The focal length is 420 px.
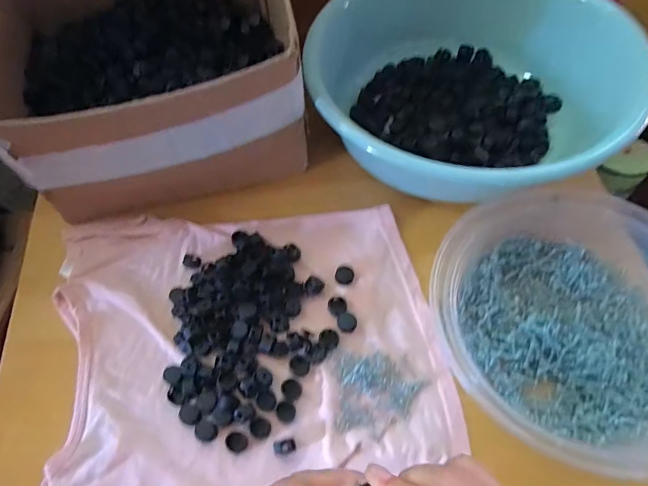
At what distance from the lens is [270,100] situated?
14.30 inches

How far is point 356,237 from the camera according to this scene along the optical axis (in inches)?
16.29

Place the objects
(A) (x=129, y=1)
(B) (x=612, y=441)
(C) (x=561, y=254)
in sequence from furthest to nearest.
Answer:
(A) (x=129, y=1) → (C) (x=561, y=254) → (B) (x=612, y=441)

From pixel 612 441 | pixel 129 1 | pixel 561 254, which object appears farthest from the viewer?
pixel 129 1

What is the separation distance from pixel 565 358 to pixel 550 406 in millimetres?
40

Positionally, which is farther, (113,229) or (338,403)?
(113,229)

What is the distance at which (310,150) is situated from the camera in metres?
0.432

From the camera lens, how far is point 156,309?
0.376 m

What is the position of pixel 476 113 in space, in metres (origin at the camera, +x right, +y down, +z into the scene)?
(0.153, -0.132, 0.458)

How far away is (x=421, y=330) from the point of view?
376 mm

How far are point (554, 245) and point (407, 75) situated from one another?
251mm

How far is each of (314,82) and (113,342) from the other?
300mm

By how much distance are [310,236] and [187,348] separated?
0.156 metres

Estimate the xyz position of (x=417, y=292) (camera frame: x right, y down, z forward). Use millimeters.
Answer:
(82, 46, 392)

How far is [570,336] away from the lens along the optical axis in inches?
14.12

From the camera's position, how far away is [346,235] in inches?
16.34

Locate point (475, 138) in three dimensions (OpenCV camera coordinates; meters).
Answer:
(0.141, -0.099, 0.425)

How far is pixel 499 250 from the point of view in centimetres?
39.4

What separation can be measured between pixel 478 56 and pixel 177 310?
439 mm

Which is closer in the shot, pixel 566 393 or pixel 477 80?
pixel 566 393

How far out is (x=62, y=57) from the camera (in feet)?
1.348

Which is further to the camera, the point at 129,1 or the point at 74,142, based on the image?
the point at 129,1

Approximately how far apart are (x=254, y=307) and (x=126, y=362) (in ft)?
0.413
